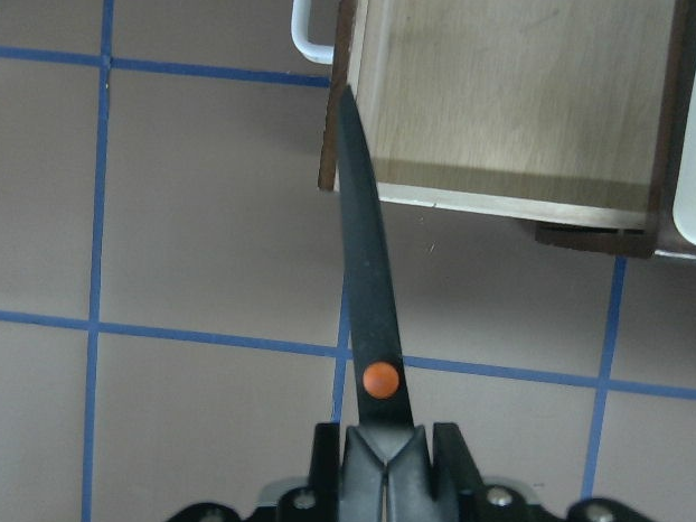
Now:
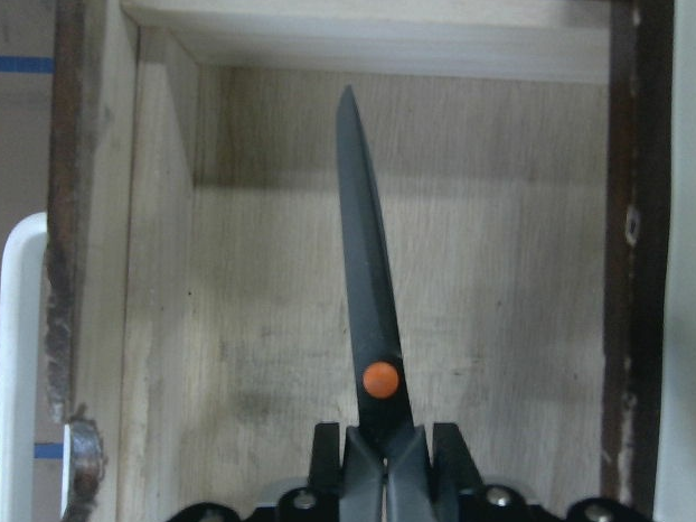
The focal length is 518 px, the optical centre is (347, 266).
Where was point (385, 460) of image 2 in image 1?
moved
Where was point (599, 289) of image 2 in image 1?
out of view
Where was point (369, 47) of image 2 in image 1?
out of view
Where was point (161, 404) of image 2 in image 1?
out of view
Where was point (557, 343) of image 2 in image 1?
out of view
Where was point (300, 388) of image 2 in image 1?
out of view
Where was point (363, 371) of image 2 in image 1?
moved
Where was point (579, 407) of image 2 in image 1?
out of view
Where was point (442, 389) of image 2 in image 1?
out of view
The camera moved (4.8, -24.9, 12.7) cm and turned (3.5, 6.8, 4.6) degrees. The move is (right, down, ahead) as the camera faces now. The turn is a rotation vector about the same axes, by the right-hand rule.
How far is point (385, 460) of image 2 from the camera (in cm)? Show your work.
In image 1: it moved, so can't triangulate
Estimated depth ≈ 14.0 cm
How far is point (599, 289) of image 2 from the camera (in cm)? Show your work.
In image 1: out of view, so can't triangulate
Estimated depth ≈ 21.3 cm
